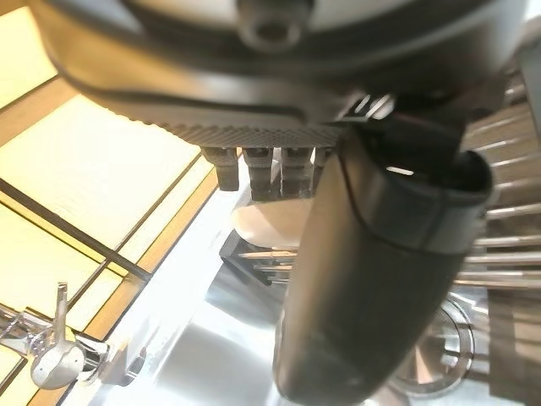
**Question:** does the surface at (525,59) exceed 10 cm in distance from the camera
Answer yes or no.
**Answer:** yes

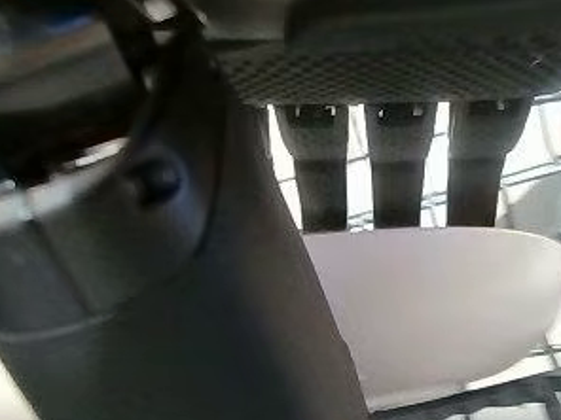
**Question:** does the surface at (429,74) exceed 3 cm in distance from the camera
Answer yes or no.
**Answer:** yes

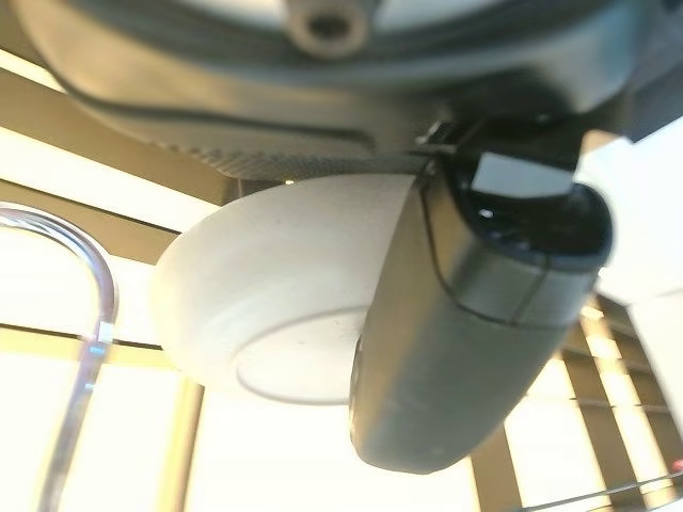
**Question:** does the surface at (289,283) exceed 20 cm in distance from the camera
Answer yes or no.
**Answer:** no

